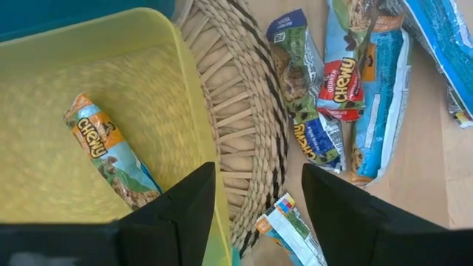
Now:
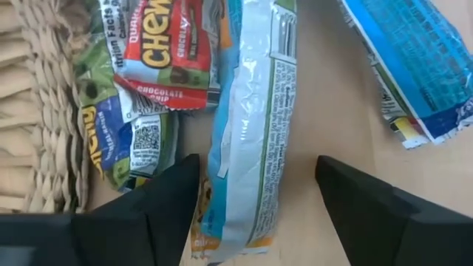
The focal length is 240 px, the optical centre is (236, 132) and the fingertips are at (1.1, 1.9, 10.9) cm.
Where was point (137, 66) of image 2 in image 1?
[331, 102]
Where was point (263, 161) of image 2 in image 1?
[393, 139]
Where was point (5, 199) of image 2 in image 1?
[240, 173]
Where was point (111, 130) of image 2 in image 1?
[317, 135]
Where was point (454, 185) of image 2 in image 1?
out of view
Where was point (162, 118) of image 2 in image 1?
[339, 126]
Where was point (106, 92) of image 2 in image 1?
[311, 116]
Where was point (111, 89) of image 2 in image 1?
[315, 115]
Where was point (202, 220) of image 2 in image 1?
[359, 168]
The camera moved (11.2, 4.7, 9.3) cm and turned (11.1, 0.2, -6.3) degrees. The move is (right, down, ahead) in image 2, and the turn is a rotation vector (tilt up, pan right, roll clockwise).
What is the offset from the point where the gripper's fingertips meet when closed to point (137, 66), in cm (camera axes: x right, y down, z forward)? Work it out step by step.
Same point in image 1: (331, 102)
Lens distortion: small
With the camera's turn undone = (331, 102) rotated by (-11.1, -0.2, 6.3) degrees = (330, 159)
Disparity in x = 330 - 137 = 193 px
Pixels from centre = 330 - 236 = 94 px
Depth = (focal length * move right - pixels from centre * move ahead) / disparity = (240 * 11.2 - 94 * 9.3) / 193 = (2688 - 874.2) / 193 = 1813.8 / 193 = 9.4 cm
Right of the camera = (x - centre x) * depth / focal length = (137 - 236) * 9.4 / 240 = -3.9 cm
Down from the camera = (y - centre y) * depth / focal length = (66 - 132) * 9.4 / 240 = -2.6 cm
From the fingertips = (right, down, depth) - fingertips = (-3.9, -2.6, 9.4) - (1.1, 1.9, 10.9) = (-5.0, -4.5, -1.5) cm
Between the fingers? no
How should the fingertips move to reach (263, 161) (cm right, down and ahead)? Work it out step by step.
Same point in image 1: (393, 139)
Lens distortion: small
With the camera's turn undone = (393, 139) rotated by (-11.1, -0.2, 6.3) degrees = (392, 204)
Disparity in x = 392 - 263 = 129 px
Pixels from centre = 392 - 236 = 156 px
Depth = (focal length * move right - pixels from centre * move ahead) / disparity = (240 * 11.2 - 156 * 9.3) / 129 = (2688 - 1450.8) / 129 = 1237.2 / 129 = 9.6 cm
Right of the camera = (x - centre x) * depth / focal length = (263 - 236) * 9.6 / 240 = 1.1 cm
Down from the camera = (y - centre y) * depth / focal length = (161 - 132) * 9.6 / 240 = 1.2 cm
From the fingertips = (right, down, depth) - fingertips = (1.1, 1.2, 9.6) - (1.1, 1.9, 10.9) = (0.0, -0.7, -1.3) cm
Between the fingers? maybe
